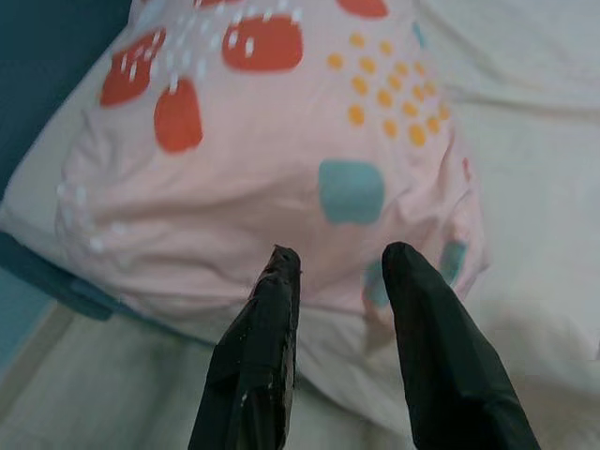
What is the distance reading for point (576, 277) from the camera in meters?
0.359

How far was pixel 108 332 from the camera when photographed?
0.824m

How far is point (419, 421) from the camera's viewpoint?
7.4 cm

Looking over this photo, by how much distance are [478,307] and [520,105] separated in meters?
0.287

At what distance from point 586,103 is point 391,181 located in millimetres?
380

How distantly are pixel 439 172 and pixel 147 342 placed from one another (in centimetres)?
74.9

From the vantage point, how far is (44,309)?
0.773 metres

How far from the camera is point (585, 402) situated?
1.038ft

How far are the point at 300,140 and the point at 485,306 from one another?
0.226 meters

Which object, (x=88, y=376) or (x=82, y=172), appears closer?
(x=82, y=172)

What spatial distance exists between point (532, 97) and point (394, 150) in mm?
328

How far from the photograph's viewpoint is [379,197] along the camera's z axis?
27.3 centimetres

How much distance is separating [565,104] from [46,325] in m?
0.977

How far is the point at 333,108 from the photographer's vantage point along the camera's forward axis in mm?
277

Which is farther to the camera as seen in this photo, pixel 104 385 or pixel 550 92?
pixel 104 385

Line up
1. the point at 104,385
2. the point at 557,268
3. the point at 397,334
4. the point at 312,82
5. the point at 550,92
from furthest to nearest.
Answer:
the point at 104,385 → the point at 550,92 → the point at 557,268 → the point at 312,82 → the point at 397,334

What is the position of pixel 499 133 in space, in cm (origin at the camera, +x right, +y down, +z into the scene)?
(23.4, -11.2, 45.6)

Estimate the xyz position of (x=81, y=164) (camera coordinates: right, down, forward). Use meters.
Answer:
(-0.179, -0.050, 0.305)

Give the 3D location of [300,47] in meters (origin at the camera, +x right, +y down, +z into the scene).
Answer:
(-0.003, -0.139, 0.294)

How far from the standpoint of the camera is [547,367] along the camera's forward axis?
32.1 centimetres

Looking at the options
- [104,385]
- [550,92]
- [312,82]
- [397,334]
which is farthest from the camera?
[104,385]

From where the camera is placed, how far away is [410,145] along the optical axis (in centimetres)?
28.0

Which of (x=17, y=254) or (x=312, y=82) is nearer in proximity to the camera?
(x=312, y=82)
